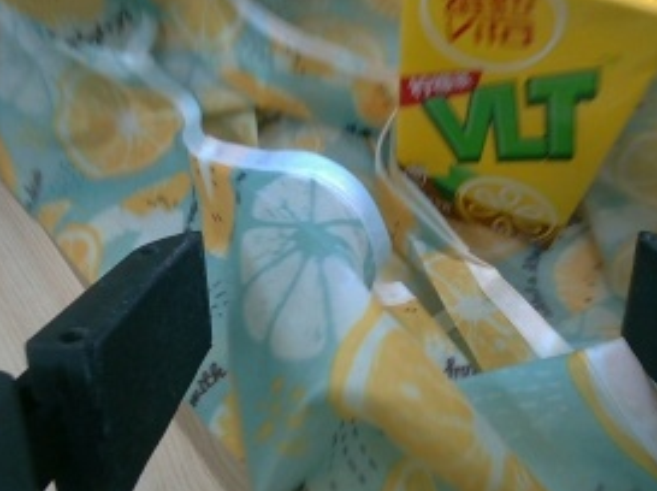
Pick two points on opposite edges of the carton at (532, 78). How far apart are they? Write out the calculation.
Actual span ≈ 6.5 cm
Endpoints: (399, 74), (647, 82)
Apparent span = √((647 - 399)² + (82 - 74)²) = 248 px
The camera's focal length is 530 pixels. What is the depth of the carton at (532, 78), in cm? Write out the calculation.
Depth = focal length · actual span / apparent span = 530 · 6.5 / 248 = 13.9 cm
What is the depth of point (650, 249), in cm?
8.8
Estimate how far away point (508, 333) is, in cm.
15.7
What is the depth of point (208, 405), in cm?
16.2
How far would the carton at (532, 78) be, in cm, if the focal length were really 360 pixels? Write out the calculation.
Depth = focal length · actual span / apparent span = 360 · 6.5 / 248 = 9.4 cm
